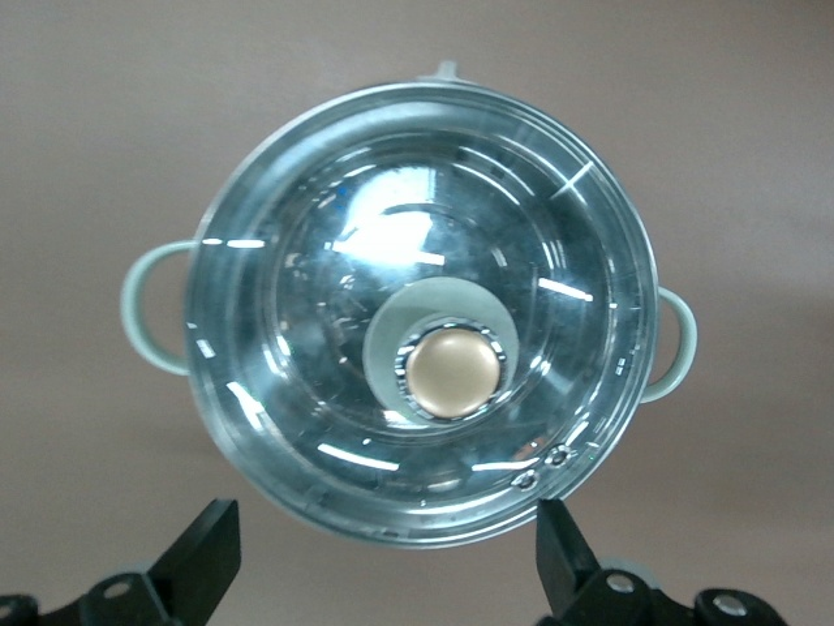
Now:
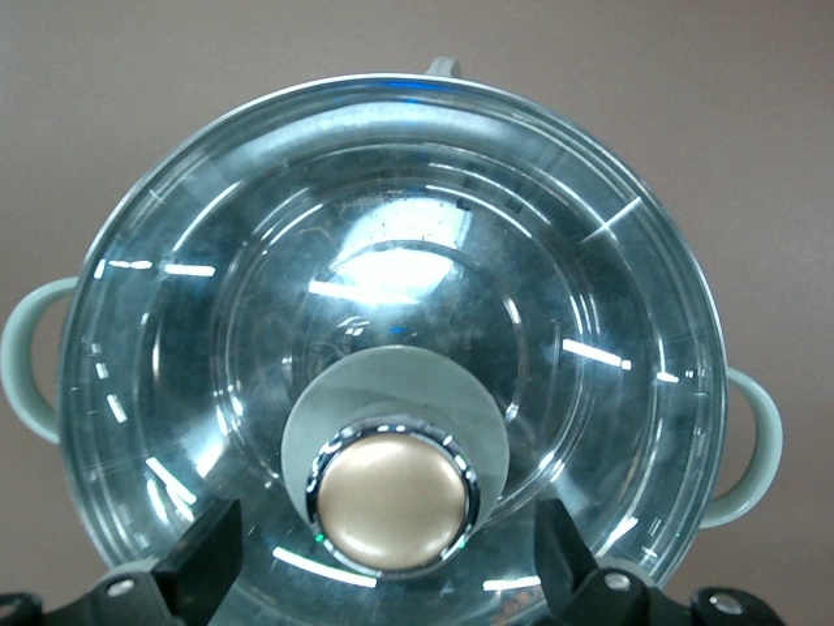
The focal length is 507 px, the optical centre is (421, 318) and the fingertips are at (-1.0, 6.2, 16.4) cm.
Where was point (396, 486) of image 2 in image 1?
[458, 360]
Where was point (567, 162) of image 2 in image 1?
[540, 139]
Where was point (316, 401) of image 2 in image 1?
[388, 317]
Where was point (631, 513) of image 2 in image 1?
[597, 391]
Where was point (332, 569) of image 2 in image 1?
[379, 461]
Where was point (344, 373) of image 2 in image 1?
[407, 297]
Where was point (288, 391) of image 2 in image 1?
[324, 330]
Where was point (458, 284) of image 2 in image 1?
[456, 237]
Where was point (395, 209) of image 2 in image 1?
[404, 178]
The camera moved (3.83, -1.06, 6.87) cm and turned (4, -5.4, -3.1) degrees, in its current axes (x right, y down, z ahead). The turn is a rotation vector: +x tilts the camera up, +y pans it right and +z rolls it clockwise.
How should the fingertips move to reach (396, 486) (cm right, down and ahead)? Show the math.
Match in image 1: (458, 360)
Lens distortion: small
Corrected for the turn = (458, 360) rotated by (-4, 5.4, 3.1) degrees = (504, 400)
Shift in x = 504 - 396 = 108 px
Pixels from centre = 504 - 421 = 83 px
Depth = (focal length · move right - pixels from centre · move ahead) / shift = (507 · 3.83 - 83 · 6.87) / 108 = (1941.81 - 570.21) / 108 = 1371.6 / 108 = 12.7 cm
Right of the camera = (x - centre x) · depth / focal length = (396 - 421) · 12.7 / 507 = -0.6 cm
Down from the camera = (y - centre y) · depth / focal length = (486 - 318) · 12.7 / 507 = 4.2 cm
Offset = (right, down, depth) - fingertips = (-0.6, 4.2, 12.7) - (-1.0, 6.2, 16.4) = (0.4, -2.0, -3.7) cm
Between the fingers? no
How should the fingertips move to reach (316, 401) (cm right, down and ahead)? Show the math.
Match in image 1: (388, 317)
Lens distortion: small
Corrected for the turn = (388, 317) rotated by (-4, 5.4, 3.1) degrees = (435, 352)
Shift in x = 435 - 316 = 119 px
Pixels from centre = 435 - 421 = 14 px
Depth = (focal length · move right - pixels from centre · move ahead) / shift = (507 · 3.83 - 14 · 6.87) / 119 = (1941.81 - 96.18) / 119 = 1845.63 / 119 = 15.5 cm
Right of the camera = (x - centre x) · depth / focal length = (316 - 421) · 15.5 / 507 = -3.2 cm
Down from the camera = (y - centre y) · depth / focal length = (401 - 318) · 15.5 / 507 = 2.5 cm
Offset = (right, down, depth) - fingertips = (-3.2, 2.5, 15.5) - (-1.0, 6.2, 16.4) = (-2.2, -3.7, -0.9) cm
Between the fingers? no
